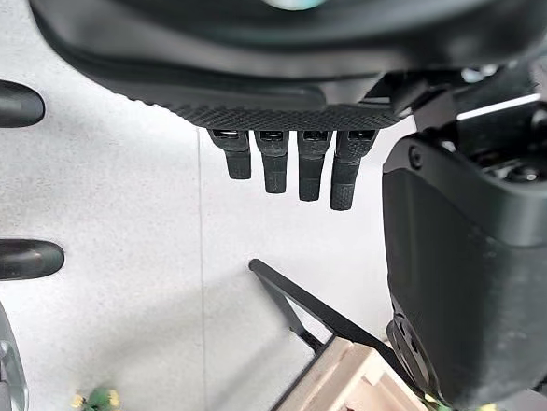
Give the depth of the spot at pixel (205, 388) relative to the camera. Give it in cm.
70.4 centimetres
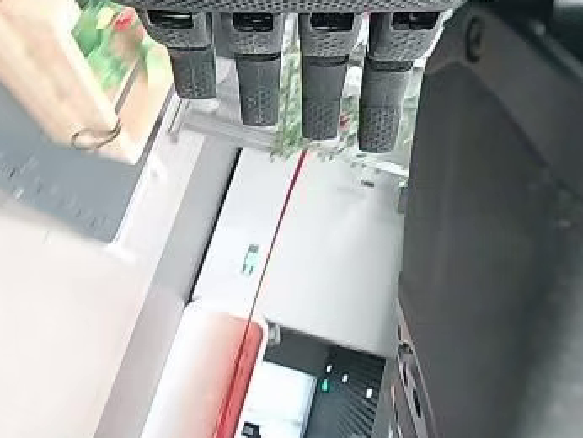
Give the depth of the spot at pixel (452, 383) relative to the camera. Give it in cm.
7.5 centimetres
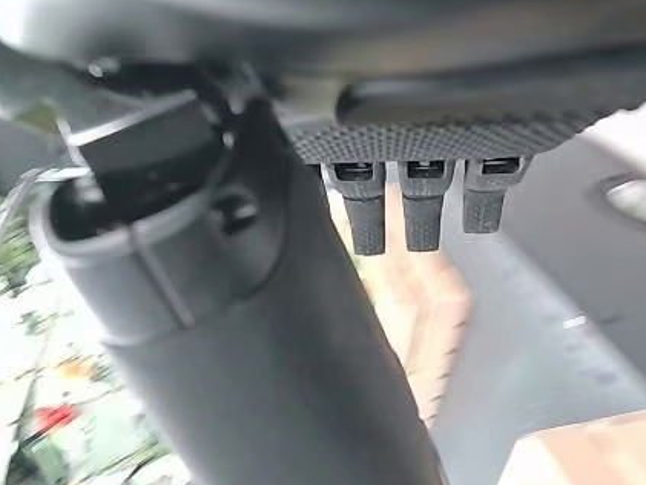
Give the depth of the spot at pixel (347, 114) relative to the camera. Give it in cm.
6.3 centimetres
